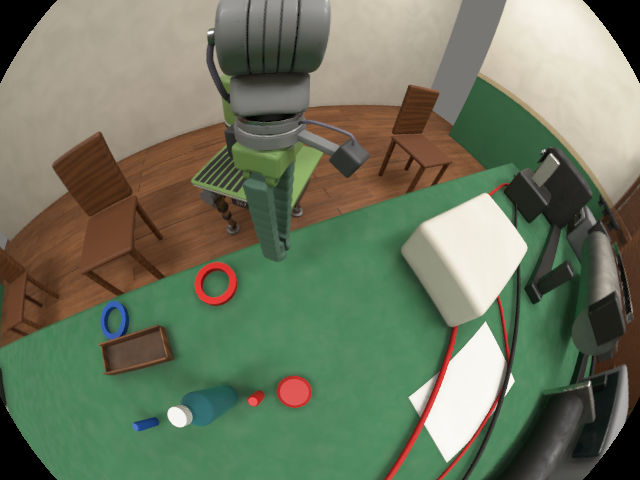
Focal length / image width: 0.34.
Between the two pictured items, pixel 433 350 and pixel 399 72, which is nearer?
pixel 433 350

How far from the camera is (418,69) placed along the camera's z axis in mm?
2635

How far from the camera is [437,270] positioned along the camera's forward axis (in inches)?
17.81

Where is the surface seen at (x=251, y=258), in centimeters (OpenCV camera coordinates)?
(-17.0, 4.6, 51.4)

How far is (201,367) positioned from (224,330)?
0.341ft

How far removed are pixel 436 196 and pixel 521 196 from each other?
641mm

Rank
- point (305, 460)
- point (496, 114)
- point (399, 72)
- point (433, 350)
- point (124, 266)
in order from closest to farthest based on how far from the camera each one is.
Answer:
point (305, 460)
point (433, 350)
point (124, 266)
point (496, 114)
point (399, 72)

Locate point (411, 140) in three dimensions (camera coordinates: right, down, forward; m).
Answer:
(0.779, -0.847, 1.580)

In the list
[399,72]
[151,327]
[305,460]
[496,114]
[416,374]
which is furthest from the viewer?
[399,72]

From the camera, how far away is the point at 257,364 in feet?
1.259

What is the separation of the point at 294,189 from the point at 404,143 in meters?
1.109

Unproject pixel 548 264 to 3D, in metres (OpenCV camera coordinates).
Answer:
(1.075, 0.115, 0.592)

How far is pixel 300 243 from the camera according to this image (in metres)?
0.555

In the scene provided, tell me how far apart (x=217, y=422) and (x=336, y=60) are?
334.6cm

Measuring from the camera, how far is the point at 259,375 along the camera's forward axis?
372 mm

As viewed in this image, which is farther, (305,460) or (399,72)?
(399,72)

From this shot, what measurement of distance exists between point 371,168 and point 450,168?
4.003 feet

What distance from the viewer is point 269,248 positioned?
0.325 meters

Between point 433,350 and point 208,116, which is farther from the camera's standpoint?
point 208,116

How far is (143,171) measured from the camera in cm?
165.6

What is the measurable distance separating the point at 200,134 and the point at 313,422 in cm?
275.1

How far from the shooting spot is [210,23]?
1.144 meters

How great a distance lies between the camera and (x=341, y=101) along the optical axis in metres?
2.769
